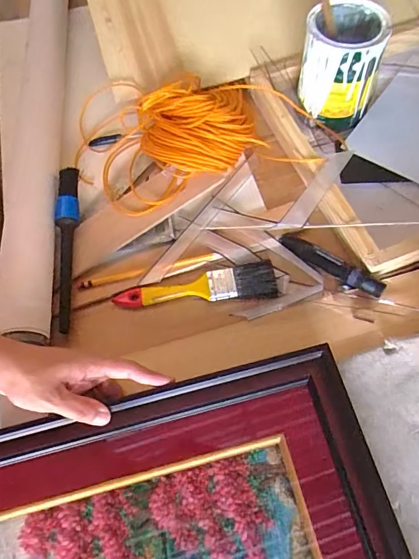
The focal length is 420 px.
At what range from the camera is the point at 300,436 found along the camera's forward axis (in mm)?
468

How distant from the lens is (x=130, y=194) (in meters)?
0.557

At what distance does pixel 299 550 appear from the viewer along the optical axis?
0.378 metres

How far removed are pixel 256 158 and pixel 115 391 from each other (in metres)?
0.364

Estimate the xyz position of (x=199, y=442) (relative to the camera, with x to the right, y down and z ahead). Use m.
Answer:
(-0.011, 0.182, 0.469)

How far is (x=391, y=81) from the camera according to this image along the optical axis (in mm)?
629

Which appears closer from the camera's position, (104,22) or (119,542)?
(119,542)

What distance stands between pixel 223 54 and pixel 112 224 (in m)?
0.848

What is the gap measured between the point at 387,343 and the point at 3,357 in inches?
15.38

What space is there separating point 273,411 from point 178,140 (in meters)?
0.366

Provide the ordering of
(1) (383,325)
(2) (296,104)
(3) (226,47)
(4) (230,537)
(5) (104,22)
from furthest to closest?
1. (3) (226,47)
2. (5) (104,22)
3. (2) (296,104)
4. (1) (383,325)
5. (4) (230,537)

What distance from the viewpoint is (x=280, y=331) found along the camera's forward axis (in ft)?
1.575

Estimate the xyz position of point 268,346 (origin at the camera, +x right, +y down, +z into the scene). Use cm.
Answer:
(6.7, 7.7, 47.5)

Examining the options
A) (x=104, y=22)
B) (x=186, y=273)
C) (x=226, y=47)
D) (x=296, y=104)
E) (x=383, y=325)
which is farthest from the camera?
(x=226, y=47)

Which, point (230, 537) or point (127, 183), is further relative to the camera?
point (127, 183)

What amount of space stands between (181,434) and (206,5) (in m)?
0.913

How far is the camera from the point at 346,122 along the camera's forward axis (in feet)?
2.004

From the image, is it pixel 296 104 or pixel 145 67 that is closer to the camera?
pixel 296 104

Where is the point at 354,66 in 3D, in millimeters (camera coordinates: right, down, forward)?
(182, -267, 517)

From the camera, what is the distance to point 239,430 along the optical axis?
474mm

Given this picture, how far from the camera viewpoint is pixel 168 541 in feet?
1.273

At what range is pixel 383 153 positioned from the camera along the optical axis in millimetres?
688

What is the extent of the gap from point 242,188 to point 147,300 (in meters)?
0.204
